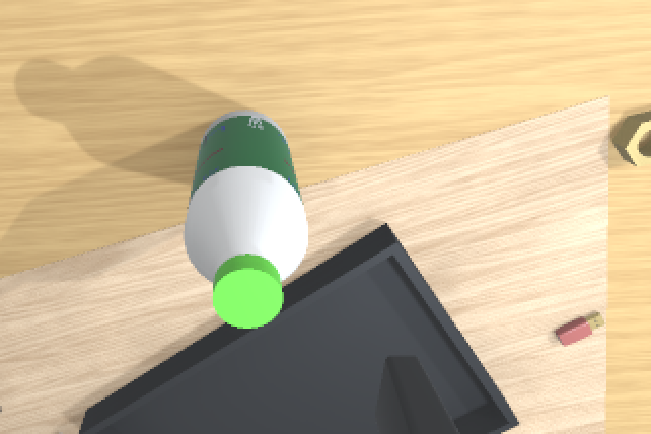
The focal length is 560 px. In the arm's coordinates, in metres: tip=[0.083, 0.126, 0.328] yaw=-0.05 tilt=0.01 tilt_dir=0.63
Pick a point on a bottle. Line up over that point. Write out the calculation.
Bottle: at (246, 218)
Spot straight below the gripper: (223, 81)
Error right in the picture ≈ 0.014 m
Error up in the picture ≈ -0.029 m
Picture right, in the arm's axes = (cos(yaw), sin(yaw)) = (cos(-0.05), sin(-0.05)) = (0.999, -0.050)
Picture up, in the arm's axes = (-sin(yaw), cos(yaw)) = (0.050, 0.999)
Move = error right * picture right + error up * picture up = 0.014 * (0.999, -0.050) + (-0.029) * (0.050, 0.999) = (0.013, -0.030) m
Goal = tip + move = (0.083, 0.126) + (0.013, -0.030) = (0.096, 0.096) m
Length of the move = sqrt(0.013^2 + (-0.030)^2) = 0.033 m
Lined up already (within 0.02 m)? 0.033 >= 0.02, so no
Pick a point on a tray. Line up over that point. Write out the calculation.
Tray: at (293, 400)
Spot straight below the gripper: (223, 81)
Error right in the picture ≈ 0.065 m
Error up in the picture ≈ -0.280 m
Picture right, in the arm's axes = (cos(yaw), sin(yaw)) = (cos(-0.05), sin(-0.05)) = (0.999, -0.050)
Picture up, in the arm's axes = (-sin(yaw), cos(yaw)) = (0.050, 0.999)
Move = error right * picture right + error up * picture up = 0.065 * (0.999, -0.050) + (-0.280) * (0.050, 0.999) = (0.051, -0.283) m
Goal = tip + move = (0.083, 0.126) + (0.051, -0.283) = (0.134, -0.157) m
Length of the move = sqrt(0.051^2 + (-0.283)^2) = 0.288 m
Lined up already (within 0.02 m)? 0.288 >= 0.02, so no
